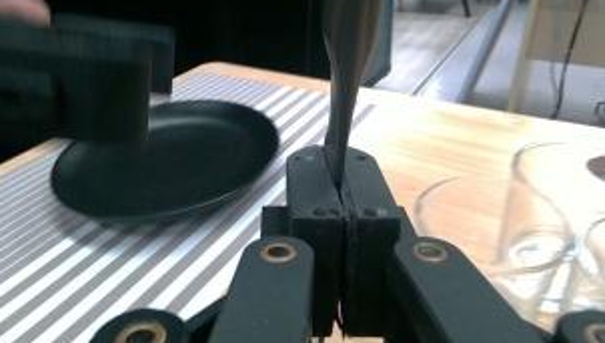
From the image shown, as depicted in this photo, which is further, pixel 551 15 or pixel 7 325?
pixel 551 15

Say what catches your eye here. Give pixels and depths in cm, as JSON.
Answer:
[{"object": "metal knife", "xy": [353, 19], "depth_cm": 6.8}]

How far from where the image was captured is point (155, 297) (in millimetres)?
296

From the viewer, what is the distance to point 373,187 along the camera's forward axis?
0.087 m

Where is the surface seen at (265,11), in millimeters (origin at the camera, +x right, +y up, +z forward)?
(-128, 552, 1478)

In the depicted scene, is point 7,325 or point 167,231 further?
point 167,231

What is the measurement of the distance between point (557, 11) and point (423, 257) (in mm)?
1602

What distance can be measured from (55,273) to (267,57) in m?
1.353

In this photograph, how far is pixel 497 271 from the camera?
0.195 m

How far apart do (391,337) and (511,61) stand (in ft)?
8.513

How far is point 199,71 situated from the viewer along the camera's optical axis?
2.149 feet

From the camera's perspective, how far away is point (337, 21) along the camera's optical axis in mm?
69

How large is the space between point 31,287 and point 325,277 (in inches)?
12.19

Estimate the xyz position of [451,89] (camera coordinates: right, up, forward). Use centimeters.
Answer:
(71.5, 39.5, 209.5)

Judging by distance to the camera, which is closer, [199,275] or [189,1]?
[199,275]

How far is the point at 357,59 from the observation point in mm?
72

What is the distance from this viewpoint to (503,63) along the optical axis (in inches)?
91.87

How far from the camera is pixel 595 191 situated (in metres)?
0.266
